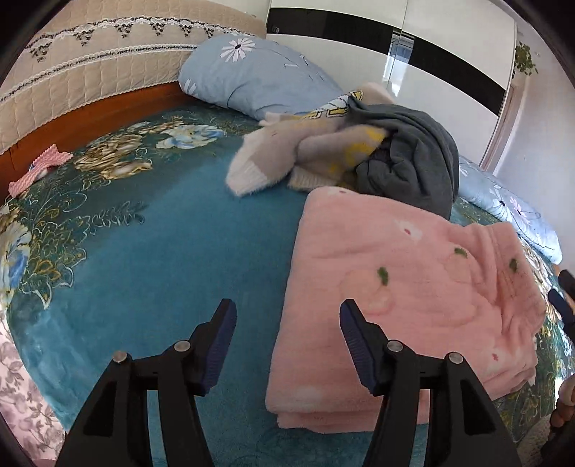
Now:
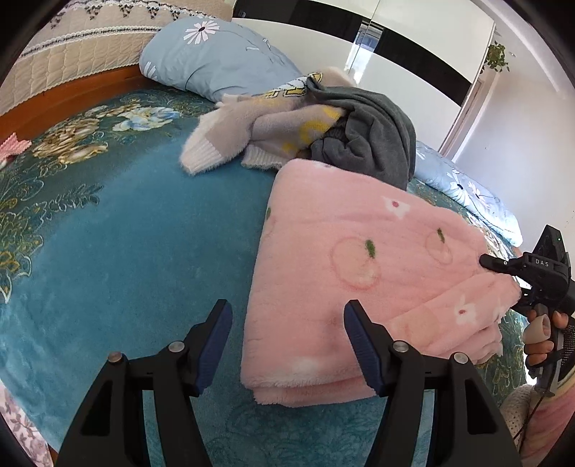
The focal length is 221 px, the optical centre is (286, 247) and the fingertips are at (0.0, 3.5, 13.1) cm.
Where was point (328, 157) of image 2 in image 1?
[374, 181]
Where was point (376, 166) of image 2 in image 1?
[422, 191]
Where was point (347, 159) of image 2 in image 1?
[393, 184]
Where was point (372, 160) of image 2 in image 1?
[417, 184]
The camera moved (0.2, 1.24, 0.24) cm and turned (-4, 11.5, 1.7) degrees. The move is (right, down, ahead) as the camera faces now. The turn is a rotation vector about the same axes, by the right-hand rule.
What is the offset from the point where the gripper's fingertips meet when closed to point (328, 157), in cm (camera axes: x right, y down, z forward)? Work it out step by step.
Match in image 1: (374, 181)
Lens distortion: small
Without the rotation = (374, 181) rotated by (4, -11.5, -1.7) degrees = (325, 166)
Parallax in y = 166 - 157 = 9 px, too small to triangulate
Depth by eye ~ 29.4 cm
Right of the camera ~ 6.0 cm
Down from the camera ~ -13.0 cm
Offset = (right, down, depth) - fingertips = (6.0, -13.0, 29.4) - (0.0, 3.5, 13.1) = (6.0, -16.5, 16.3) cm
Would the fingertips close on that exact spot? no
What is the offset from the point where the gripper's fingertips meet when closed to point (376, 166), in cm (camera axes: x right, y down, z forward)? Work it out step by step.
Match in image 1: (422, 191)
Lens distortion: too large to triangulate
Depth by eye ~ 26.7 cm
Right of the camera ~ 12.2 cm
Down from the camera ~ -11.0 cm
Offset = (right, down, depth) - fingertips = (12.2, -11.0, 26.7) - (0.0, 3.5, 13.1) = (12.2, -14.5, 13.6) cm
Would the fingertips close on that exact spot? no
